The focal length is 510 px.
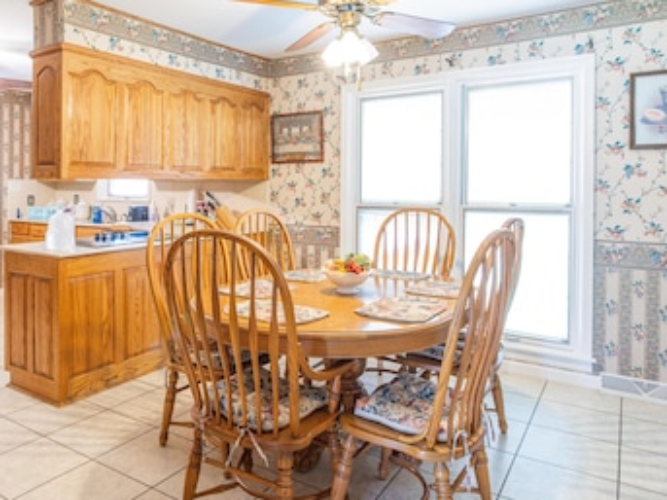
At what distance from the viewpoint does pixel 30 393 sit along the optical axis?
9.72ft

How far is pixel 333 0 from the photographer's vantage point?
235 cm

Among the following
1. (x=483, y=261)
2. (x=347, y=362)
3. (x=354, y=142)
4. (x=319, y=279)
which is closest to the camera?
(x=483, y=261)

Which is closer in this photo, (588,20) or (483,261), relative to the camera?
(483,261)

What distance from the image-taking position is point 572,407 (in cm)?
331

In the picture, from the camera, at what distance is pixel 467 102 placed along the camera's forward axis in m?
3.92

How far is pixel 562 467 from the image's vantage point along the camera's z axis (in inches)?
103

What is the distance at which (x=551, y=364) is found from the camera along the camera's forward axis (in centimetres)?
378

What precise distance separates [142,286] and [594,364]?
9.83 ft

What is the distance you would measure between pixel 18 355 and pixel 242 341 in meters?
2.07

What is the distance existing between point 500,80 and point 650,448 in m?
2.38

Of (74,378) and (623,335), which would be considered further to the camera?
(623,335)

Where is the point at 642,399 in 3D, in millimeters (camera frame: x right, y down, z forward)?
(1835, 880, 3518)

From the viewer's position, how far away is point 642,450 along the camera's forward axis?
2.84m

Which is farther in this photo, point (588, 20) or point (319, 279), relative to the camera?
point (588, 20)

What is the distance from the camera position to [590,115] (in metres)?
3.51

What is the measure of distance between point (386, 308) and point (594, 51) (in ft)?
8.34

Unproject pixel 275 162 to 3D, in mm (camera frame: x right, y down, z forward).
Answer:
(-574, -836, 4694)

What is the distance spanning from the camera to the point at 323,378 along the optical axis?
192 cm

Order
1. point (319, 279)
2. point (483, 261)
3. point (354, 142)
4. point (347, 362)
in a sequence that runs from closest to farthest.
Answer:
point (483, 261) → point (347, 362) → point (319, 279) → point (354, 142)

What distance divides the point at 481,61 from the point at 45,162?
312 cm

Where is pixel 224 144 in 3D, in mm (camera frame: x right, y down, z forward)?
(-960, -916, 4239)

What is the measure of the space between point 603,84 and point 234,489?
10.6ft
